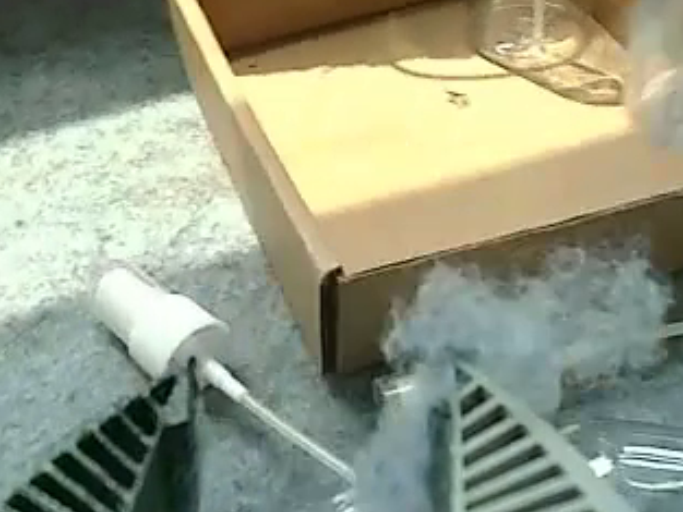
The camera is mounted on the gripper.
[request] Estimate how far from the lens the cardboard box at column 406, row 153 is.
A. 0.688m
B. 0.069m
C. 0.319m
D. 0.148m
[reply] C
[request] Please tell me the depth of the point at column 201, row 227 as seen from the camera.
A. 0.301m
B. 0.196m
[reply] A
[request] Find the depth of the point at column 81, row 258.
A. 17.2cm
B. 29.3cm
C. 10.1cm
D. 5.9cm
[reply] B
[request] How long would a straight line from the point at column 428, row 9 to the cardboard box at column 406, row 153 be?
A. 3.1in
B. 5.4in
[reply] A
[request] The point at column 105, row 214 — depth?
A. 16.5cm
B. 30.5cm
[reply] B
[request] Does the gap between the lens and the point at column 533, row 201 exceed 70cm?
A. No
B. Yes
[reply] A
